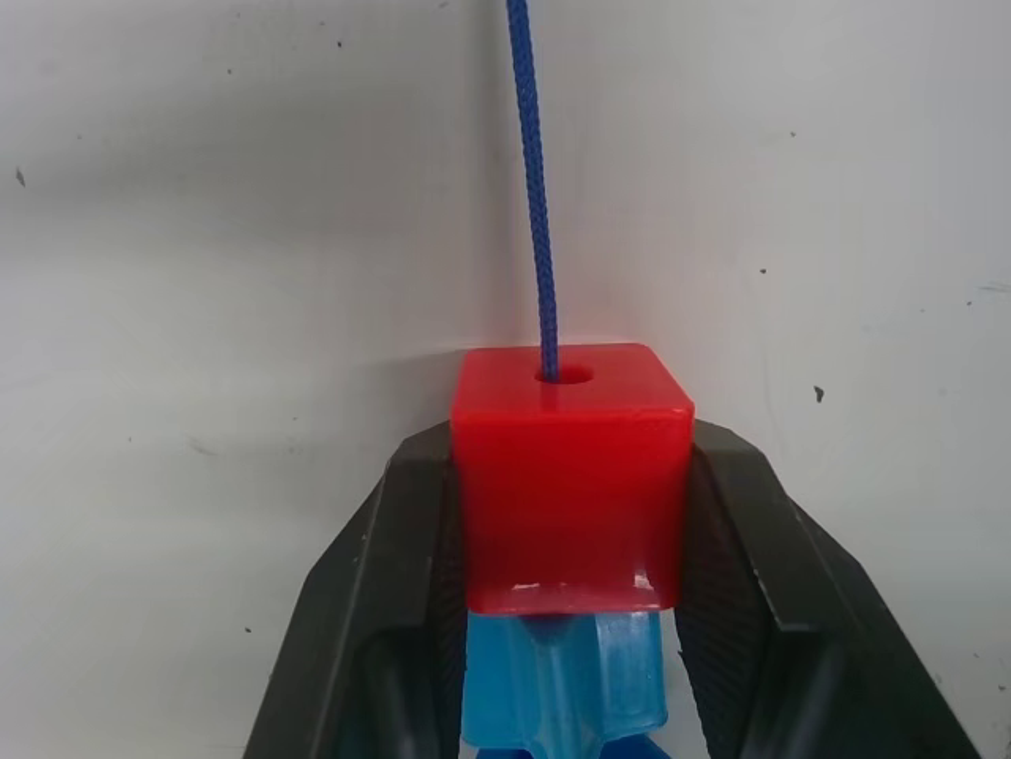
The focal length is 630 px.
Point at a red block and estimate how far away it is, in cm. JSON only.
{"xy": [574, 467], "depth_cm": 7.5}
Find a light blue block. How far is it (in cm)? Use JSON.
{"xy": [556, 687], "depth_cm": 9.4}
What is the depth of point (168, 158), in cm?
9.1
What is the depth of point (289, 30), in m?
0.084
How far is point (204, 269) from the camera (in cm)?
9.5
